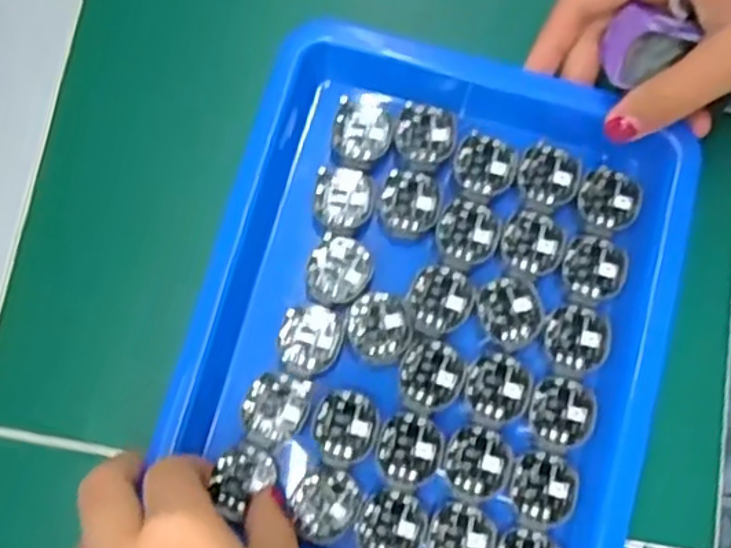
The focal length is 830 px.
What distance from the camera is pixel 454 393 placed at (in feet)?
1.06

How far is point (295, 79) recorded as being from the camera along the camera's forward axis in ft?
1.11

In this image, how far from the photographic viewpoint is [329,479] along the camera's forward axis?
316 millimetres

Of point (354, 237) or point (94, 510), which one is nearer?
point (94, 510)

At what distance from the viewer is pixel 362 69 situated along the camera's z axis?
34.2 cm

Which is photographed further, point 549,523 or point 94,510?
point 549,523

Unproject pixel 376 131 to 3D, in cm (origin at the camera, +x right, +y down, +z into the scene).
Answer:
(0.5, -5.9, 34.4)

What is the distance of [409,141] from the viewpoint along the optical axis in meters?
0.34

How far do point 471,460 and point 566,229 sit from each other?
100mm

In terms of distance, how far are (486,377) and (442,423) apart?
25 mm

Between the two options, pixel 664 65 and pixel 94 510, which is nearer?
pixel 94 510

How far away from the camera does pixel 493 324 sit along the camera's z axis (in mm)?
331

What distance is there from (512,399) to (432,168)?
98mm

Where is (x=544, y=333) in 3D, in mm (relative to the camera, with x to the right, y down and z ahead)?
(71, 24, 331)

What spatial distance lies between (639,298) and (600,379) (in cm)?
3.7

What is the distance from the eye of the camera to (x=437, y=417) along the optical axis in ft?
1.06

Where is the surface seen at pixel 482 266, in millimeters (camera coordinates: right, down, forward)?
(47, -3, 335)

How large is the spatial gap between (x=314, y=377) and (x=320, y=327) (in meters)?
0.02

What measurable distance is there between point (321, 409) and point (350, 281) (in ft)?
0.17

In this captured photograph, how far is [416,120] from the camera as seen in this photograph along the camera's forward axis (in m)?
0.35

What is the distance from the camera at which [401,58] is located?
1.114 ft
